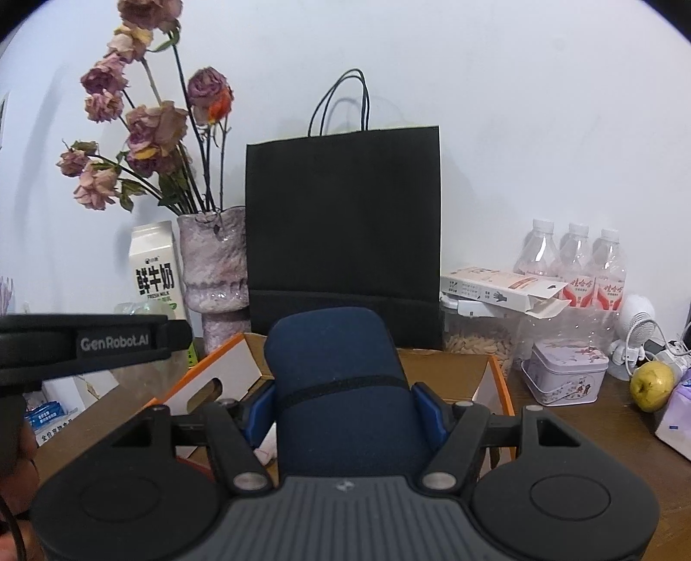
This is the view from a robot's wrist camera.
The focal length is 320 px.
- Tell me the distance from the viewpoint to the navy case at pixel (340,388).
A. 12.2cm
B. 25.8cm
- A
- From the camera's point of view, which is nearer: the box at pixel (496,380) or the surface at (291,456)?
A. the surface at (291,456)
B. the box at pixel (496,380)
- A
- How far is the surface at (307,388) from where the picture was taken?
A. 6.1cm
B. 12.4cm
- B
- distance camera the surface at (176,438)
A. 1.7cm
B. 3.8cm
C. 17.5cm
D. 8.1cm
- D
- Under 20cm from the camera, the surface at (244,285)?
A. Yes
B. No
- B
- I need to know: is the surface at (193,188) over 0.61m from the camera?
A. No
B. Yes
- A
